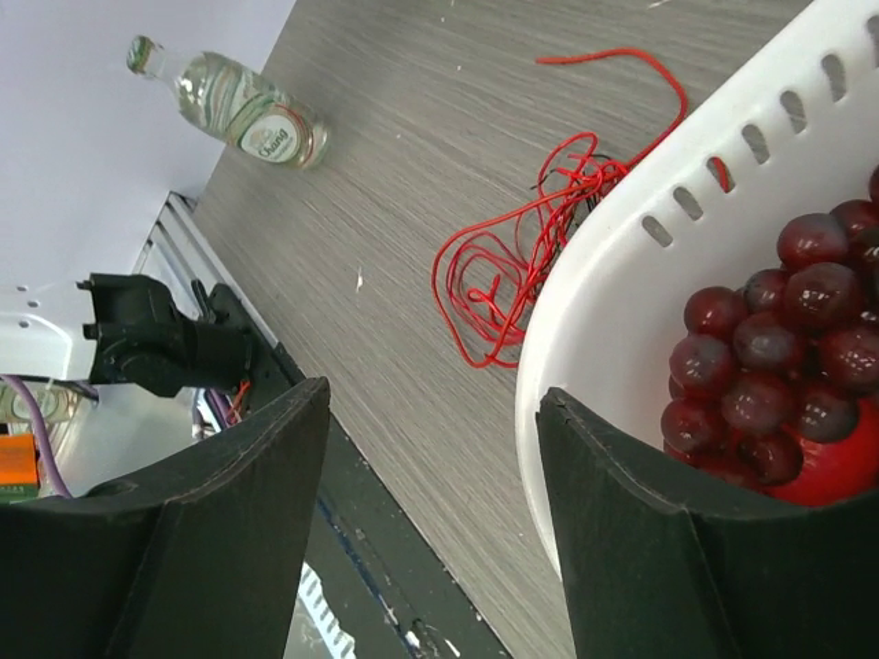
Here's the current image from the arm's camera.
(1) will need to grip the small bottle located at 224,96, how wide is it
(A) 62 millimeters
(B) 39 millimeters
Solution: A
